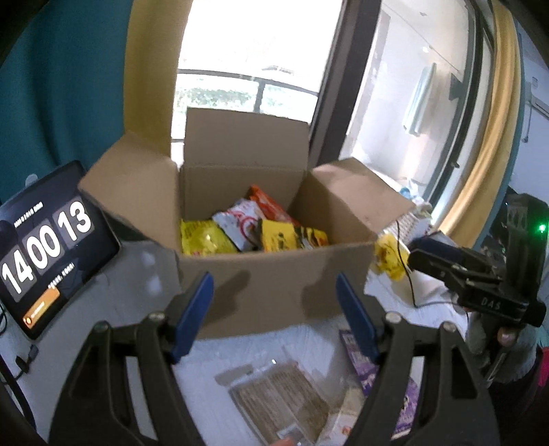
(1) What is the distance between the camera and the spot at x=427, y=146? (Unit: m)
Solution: 1.317 m.
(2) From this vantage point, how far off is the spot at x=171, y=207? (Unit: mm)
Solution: 227 mm.
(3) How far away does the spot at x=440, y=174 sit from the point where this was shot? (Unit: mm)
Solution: 784 mm.
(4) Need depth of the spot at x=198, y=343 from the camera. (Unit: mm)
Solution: 230 mm.
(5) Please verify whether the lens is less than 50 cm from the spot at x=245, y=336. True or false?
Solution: True.
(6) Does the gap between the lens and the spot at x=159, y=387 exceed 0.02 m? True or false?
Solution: True.
